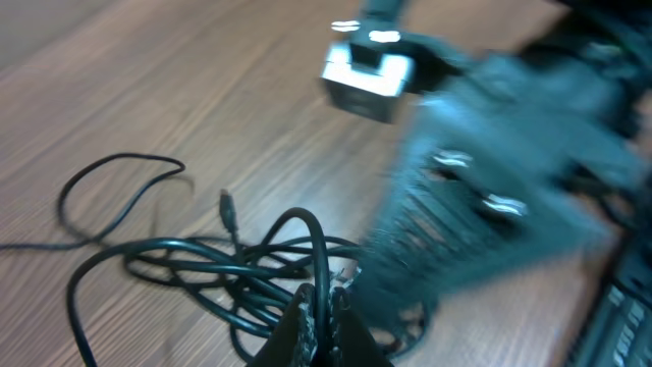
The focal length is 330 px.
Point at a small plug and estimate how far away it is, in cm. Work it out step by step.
Pixel: (227, 208)
Opposite edges: (225, 189), (229, 233)
Size in pixels = √((229 − 225)² + (233 − 189)²) = 44 px
True size ≈ 5.1 cm
Depth = focal length × true size ÷ size in pixels = 330 × 5.1 ÷ 44 = 38.2 cm
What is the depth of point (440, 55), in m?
0.15
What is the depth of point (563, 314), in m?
0.32
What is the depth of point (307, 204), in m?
0.37
